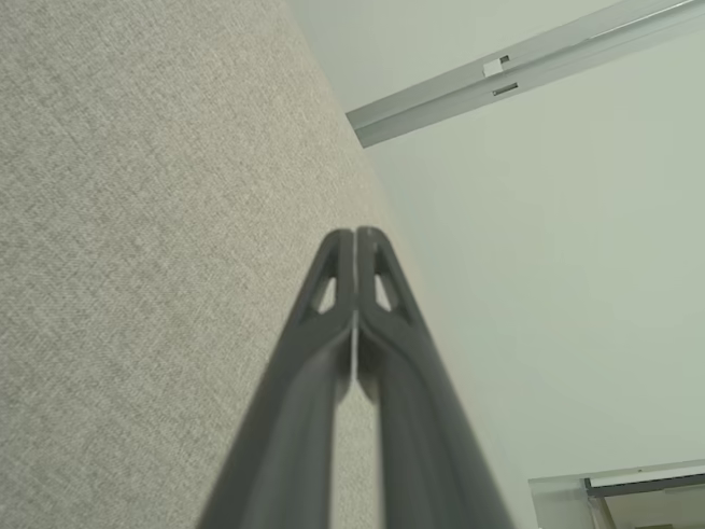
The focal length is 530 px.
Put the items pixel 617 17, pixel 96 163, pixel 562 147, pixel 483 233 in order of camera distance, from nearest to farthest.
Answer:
pixel 96 163 < pixel 617 17 < pixel 562 147 < pixel 483 233

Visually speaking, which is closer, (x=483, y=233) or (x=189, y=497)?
(x=189, y=497)

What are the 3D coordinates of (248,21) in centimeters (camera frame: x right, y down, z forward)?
(-6.5, -15.1, 30.7)

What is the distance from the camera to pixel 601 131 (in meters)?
0.741

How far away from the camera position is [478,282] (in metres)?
0.954

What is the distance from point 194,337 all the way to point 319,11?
0.611 meters

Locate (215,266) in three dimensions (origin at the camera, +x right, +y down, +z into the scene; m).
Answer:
(-0.060, 0.000, 0.227)

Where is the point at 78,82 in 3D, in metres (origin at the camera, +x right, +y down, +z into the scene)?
(-0.100, -0.067, 0.181)

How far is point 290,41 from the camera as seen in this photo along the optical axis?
1.179 feet

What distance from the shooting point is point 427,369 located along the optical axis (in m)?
0.071

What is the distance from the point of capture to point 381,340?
7.5 centimetres

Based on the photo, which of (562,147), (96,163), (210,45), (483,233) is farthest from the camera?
(483,233)

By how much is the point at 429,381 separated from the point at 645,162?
32.26 inches

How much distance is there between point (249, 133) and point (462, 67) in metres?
0.528

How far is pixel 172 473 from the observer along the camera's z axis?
0.619 ft

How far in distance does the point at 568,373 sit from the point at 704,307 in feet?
0.895

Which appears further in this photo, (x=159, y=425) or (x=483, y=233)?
(x=483, y=233)

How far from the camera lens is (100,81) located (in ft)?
0.625

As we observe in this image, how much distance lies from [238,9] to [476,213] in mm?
635

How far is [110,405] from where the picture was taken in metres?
0.171

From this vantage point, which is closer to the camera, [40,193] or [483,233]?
[40,193]

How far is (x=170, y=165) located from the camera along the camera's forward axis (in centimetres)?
21.5

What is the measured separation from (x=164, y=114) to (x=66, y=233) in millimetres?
76
